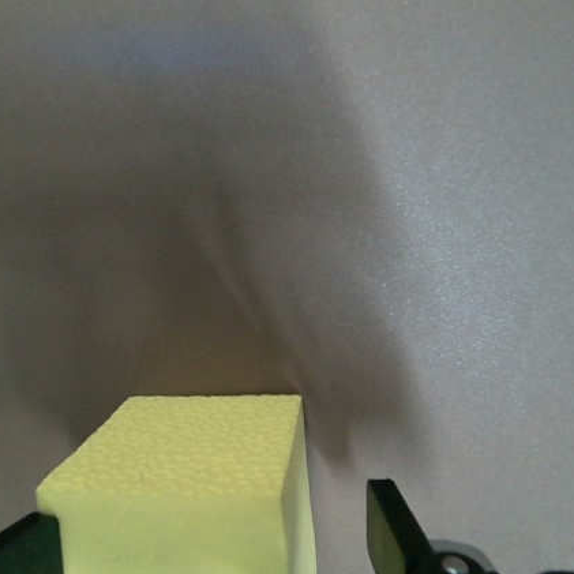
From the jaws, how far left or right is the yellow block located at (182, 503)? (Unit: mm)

Left: 4 mm

